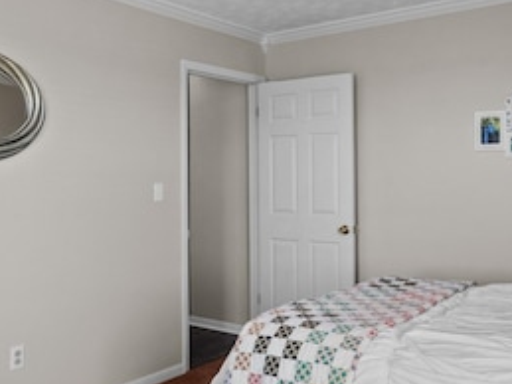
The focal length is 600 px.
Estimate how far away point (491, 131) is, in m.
3.785
